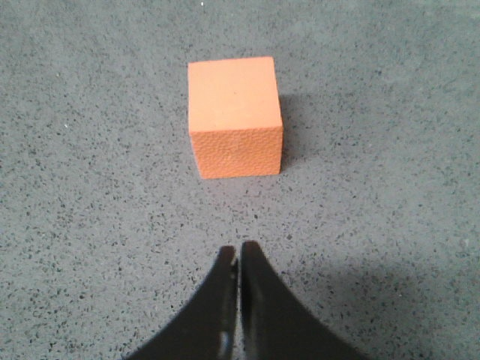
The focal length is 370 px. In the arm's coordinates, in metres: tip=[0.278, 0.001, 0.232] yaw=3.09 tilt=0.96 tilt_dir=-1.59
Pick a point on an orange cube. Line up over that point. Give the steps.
Orange cube: pixel (235, 127)
Spot straight below the gripper: (258, 343)
Offset right in the image ≈ -0.007 m
Offset up in the image ≈ 0.111 m
Image right, in the arm's axes = (cos(yaw), sin(yaw)) = (cos(3.09), sin(3.09)) = (-0.999, 0.052)
Image up, in the arm's axes = (-sin(yaw), cos(yaw)) = (-0.052, -0.999)
Move = offset right × image right + offset up × image up = -0.007 × (-0.999, 0.052) + 0.111 × (-0.052, -0.999) = (0.001, -0.111) m
New position = tip + move = (0.278, 0.001) + (0.001, -0.111) = (0.279, -0.110) m
Distance to move = √(0.001² + (-0.111)²) = 0.111 m
Lined up to begin with (within 0.02 m)? 0.111 ≥ 0.02, so no
